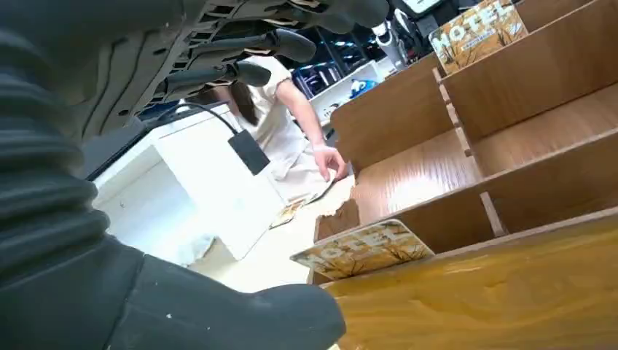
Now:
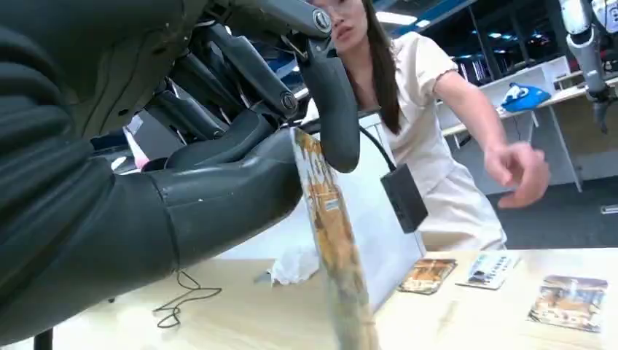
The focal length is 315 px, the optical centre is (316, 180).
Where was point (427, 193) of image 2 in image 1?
[290, 167]
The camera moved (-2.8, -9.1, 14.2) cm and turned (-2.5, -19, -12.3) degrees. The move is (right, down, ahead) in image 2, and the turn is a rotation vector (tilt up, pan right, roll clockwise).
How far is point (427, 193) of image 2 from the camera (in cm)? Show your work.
Same point in image 1: (290, 167)
Lens distortion: small
Corrected for the turn = (290, 167) rotated by (2.5, 19, 12.3) degrees = (401, 159)
Parallax in y = 159 - 193 = -34 px
Pixels from centre = 159 - 180 = -21 px
Depth = (focal length * move down - pixels from centre * move ahead) / parallax = (315 * (-9.1) - (-21) * 14.2) / (-34) = (-2866.5 - (-298.2)) / (-34) = -2568.3 / (-34) = 75.5 cm
